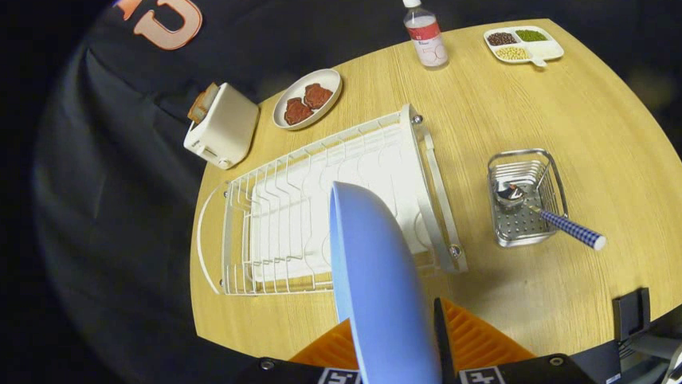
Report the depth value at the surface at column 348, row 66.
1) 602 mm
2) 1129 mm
1) 602 mm
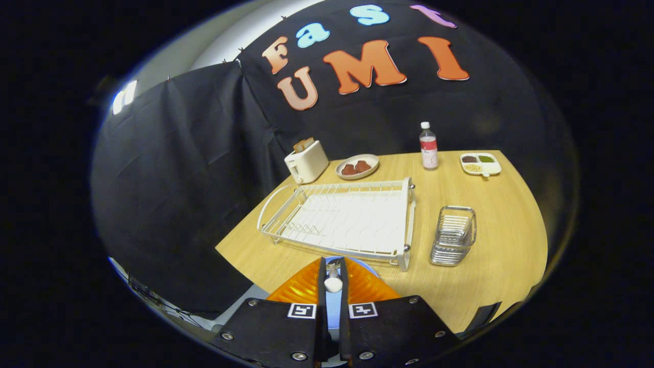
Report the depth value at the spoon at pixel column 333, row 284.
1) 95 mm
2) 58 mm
1) 95 mm
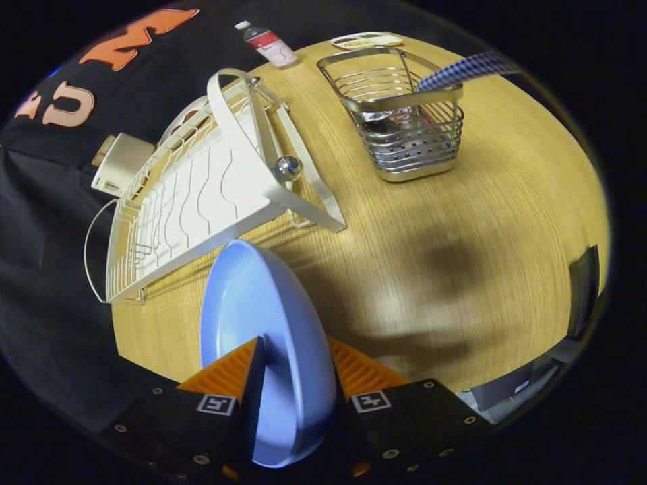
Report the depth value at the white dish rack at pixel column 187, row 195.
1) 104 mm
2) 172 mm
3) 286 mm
3) 286 mm
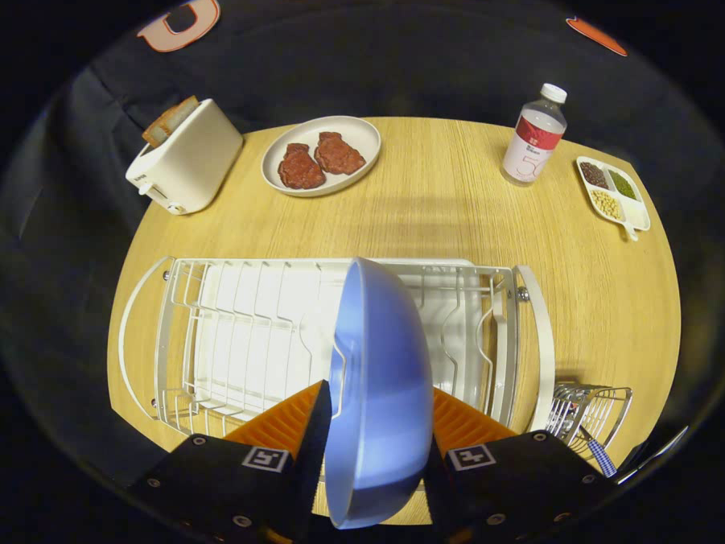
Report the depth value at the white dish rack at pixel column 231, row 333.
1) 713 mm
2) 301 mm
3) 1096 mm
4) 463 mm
2) 301 mm
